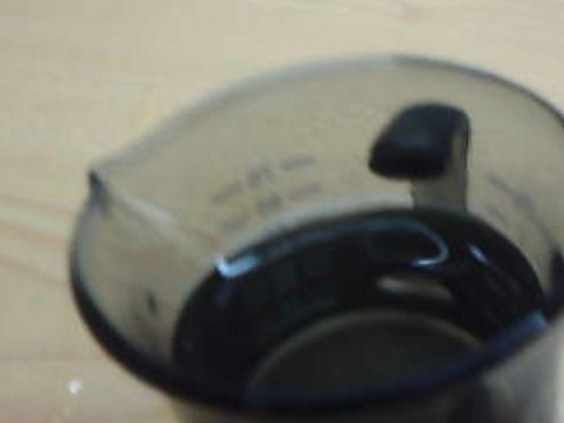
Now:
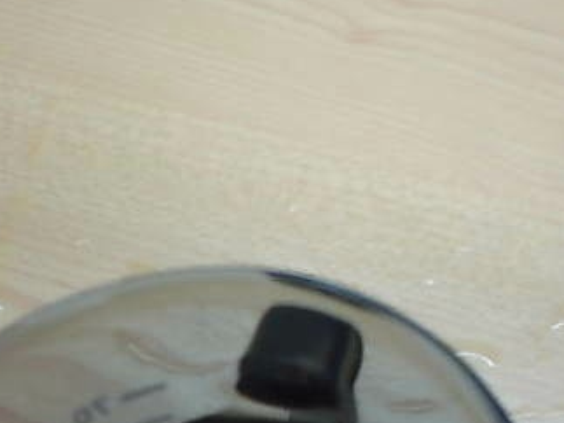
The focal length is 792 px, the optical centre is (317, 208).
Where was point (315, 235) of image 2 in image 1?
hidden
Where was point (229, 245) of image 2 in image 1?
hidden
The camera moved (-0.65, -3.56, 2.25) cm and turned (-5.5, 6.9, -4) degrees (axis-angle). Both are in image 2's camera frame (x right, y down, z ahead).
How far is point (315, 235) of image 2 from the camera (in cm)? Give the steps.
Match in image 1: hidden, so can't triangulate
Depth ≈ 17.2 cm
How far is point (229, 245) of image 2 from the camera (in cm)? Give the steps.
Match in image 1: hidden, so can't triangulate
Depth ≈ 17.0 cm
